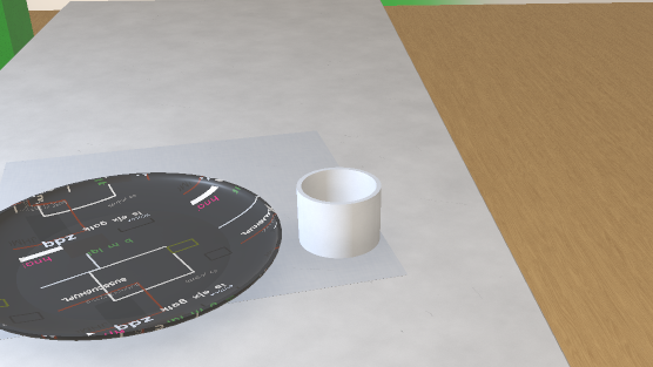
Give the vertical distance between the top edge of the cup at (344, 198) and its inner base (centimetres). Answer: 4.9 cm.
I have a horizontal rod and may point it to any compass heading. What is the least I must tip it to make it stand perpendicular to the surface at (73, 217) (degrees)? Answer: 77°.
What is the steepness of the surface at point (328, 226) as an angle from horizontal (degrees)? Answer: 90°.
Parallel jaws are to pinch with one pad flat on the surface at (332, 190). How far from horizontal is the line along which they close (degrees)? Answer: 0°.
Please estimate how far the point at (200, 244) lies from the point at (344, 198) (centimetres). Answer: 14.0 cm.
